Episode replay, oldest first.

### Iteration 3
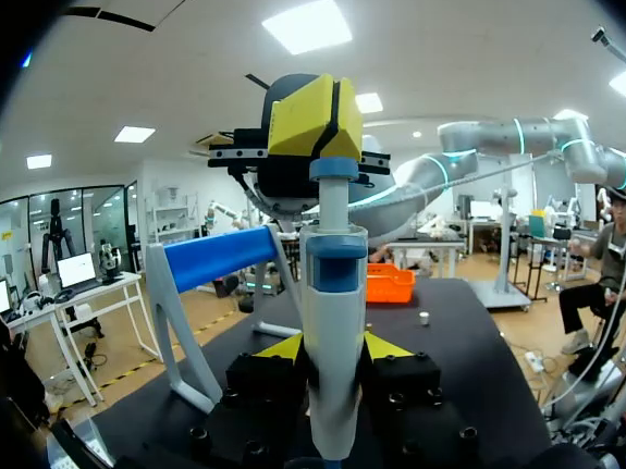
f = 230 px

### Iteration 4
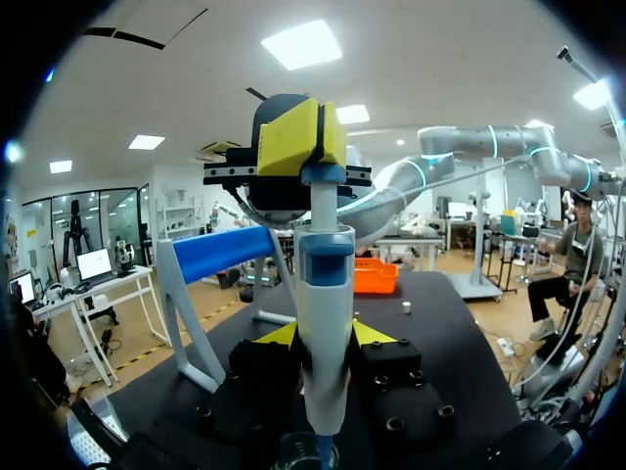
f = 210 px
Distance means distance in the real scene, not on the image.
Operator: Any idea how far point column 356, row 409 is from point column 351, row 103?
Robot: 3304 mm
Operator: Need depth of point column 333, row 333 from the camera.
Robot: 87 mm
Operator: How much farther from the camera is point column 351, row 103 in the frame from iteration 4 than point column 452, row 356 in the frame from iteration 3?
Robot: 2200 mm
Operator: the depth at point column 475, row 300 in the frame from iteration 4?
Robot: 1890 mm
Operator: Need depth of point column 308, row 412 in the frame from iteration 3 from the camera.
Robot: 267 mm
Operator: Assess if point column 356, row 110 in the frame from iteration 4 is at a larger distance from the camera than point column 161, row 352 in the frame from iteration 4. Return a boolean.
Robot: true
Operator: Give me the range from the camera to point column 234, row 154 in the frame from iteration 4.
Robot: 134 mm
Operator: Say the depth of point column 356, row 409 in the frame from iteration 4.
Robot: 244 mm
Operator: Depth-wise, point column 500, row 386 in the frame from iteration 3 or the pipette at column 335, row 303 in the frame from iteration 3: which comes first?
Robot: the pipette at column 335, row 303 in the frame from iteration 3
